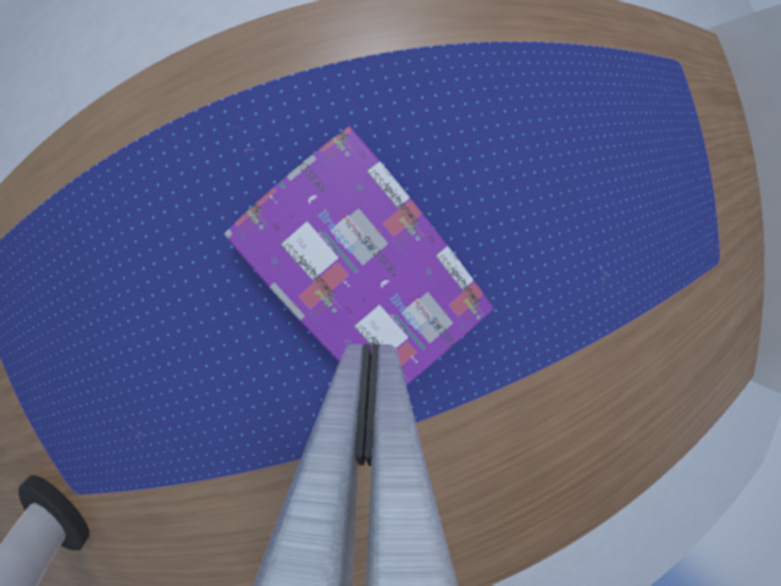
Prompt: Tell me the gap between the fingertips and the box at (359, 259). A rough figure will do. Answer in a sentence.
Response: The straight-line distance between the gripper tips and the box at (359, 259) is 6 centimetres.

Prompt: Tell me the gap between the fingertips and the spot at (455, 277). A rough figure will do. Answer in a sentence.
Response: The straight-line distance between the gripper tips and the spot at (455, 277) is 7 centimetres.

Prompt: Tell me the gap between the fingertips and the spot at (577, 431). A rough figure will do. Answer in a sentence.
Response: The straight-line distance between the gripper tips and the spot at (577, 431) is 22 centimetres.

